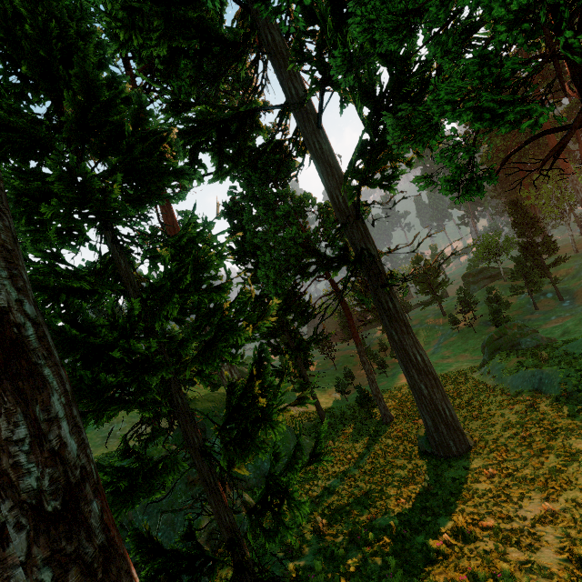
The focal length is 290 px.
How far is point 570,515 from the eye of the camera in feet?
30.8

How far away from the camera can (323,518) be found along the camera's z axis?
41.7ft

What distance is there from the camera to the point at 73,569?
61.8 inches

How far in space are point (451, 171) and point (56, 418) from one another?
9.10 m

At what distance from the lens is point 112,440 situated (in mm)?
33219

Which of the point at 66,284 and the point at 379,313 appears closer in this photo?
the point at 66,284

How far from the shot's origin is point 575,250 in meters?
54.0

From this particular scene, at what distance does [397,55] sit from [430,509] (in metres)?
16.6

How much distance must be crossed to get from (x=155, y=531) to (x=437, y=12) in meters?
18.7

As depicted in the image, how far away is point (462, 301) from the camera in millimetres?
45062

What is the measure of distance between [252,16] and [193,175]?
55.7 ft

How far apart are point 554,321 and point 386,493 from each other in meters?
38.9

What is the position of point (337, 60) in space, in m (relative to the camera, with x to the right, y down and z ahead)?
(1.30, -6.39, 8.06)

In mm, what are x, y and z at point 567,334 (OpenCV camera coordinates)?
(30316, 4729, 31859)

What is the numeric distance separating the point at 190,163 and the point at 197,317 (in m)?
17.7

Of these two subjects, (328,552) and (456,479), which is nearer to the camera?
(328,552)

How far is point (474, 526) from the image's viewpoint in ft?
32.9

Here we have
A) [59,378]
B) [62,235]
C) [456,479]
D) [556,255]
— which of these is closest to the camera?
[59,378]

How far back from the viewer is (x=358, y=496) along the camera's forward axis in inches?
569

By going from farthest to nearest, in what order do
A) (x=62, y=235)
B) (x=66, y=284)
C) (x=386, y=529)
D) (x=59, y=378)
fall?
(x=386, y=529) > (x=62, y=235) > (x=66, y=284) > (x=59, y=378)

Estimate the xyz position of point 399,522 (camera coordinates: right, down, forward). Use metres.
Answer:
(4.18, 8.90, 11.19)

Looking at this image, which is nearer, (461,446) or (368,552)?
(368,552)

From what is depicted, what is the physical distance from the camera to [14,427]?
155 cm
